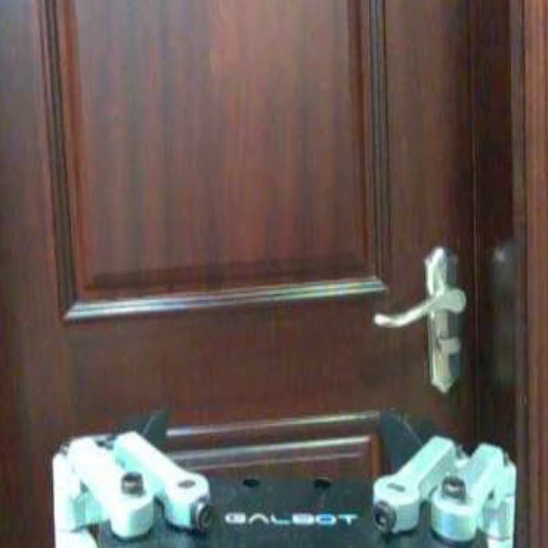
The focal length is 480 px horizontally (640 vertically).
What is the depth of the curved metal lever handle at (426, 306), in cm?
58.6
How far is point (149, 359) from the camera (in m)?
0.65
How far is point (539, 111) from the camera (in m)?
0.52
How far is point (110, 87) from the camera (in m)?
0.63
